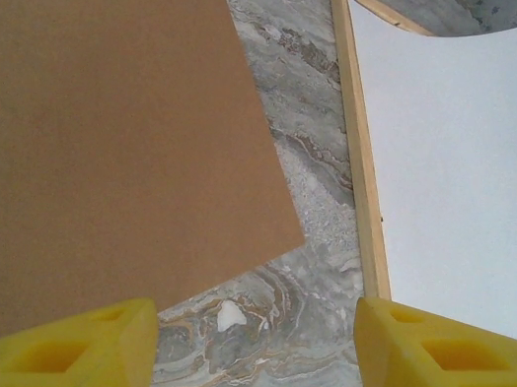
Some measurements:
Shift needed to aim at the backing board at pixel column 78, row 104, excluding any forward motion (m)?
=> Just 0.101 m left and 0.013 m up.
I'd like the distance from the camera to the backing board at pixel column 78, row 104. [m]
=> That's 0.219 m.
